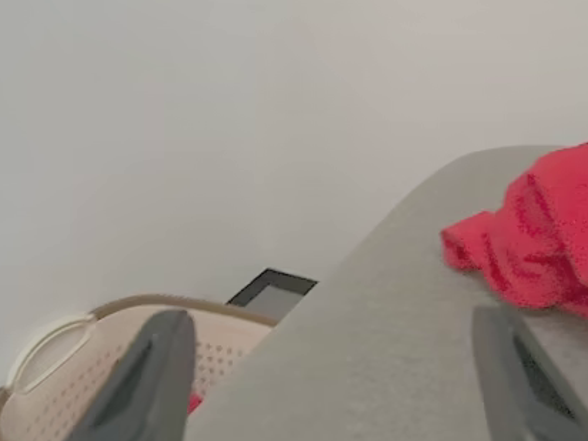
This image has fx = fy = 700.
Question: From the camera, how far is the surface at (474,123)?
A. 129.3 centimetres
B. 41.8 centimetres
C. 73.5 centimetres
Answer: C.

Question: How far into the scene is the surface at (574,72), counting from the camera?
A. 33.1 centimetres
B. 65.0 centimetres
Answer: B.

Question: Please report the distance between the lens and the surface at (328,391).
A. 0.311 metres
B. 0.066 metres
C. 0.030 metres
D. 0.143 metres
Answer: A.

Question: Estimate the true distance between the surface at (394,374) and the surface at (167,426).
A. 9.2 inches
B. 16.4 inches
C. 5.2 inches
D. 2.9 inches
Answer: A.

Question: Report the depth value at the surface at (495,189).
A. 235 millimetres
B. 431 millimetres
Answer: B.

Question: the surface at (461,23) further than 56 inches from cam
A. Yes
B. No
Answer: B.

